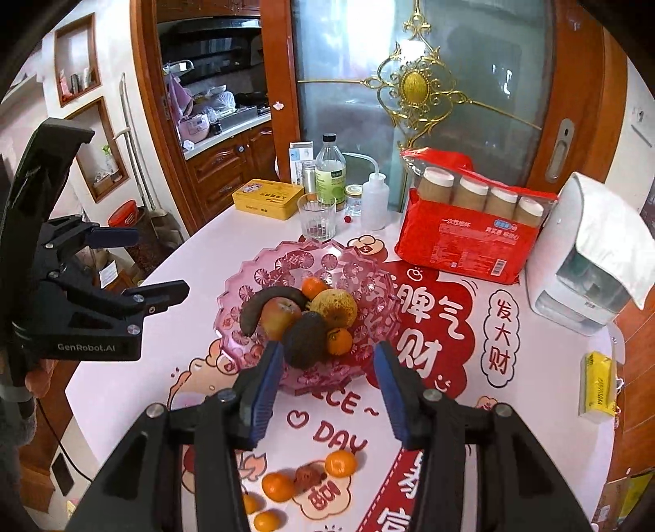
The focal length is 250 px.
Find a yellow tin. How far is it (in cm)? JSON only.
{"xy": [268, 199], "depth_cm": 59.8}
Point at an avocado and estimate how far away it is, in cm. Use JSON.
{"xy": [305, 340], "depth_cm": 32.2}
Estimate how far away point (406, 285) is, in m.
0.46
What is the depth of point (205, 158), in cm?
120.0
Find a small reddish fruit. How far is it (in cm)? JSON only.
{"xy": [309, 477], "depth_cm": 23.8}
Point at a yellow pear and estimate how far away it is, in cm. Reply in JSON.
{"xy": [334, 303], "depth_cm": 36.1}
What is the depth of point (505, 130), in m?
0.36
